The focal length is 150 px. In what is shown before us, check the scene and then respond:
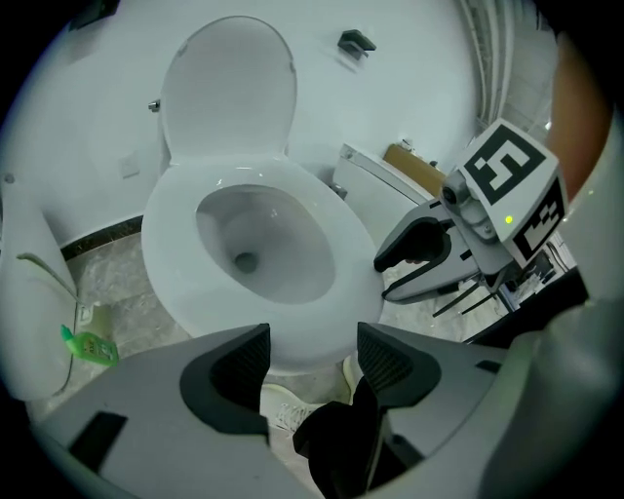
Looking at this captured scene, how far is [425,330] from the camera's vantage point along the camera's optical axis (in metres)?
0.67

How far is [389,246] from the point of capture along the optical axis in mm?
179

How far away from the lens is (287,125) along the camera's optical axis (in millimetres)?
353

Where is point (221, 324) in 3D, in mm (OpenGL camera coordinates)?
(-71, -55, -95)

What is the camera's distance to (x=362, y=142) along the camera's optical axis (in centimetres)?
94.7

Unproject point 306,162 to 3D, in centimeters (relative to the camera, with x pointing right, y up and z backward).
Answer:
(-5.0, 57.6, -86.2)

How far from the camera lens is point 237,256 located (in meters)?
0.43

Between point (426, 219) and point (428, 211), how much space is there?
0.43 inches

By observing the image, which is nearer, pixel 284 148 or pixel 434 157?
pixel 284 148

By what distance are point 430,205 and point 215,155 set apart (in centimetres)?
46.3

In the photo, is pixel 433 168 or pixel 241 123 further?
pixel 433 168

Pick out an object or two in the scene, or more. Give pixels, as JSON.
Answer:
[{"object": "lid", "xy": [229, 88]}]

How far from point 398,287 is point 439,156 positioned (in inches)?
117.38

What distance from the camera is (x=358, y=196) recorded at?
2.589 ft

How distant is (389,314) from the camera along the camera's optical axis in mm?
677

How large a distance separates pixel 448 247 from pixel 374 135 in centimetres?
128.6

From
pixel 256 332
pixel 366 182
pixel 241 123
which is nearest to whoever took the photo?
pixel 256 332

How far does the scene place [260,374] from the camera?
0.226 feet
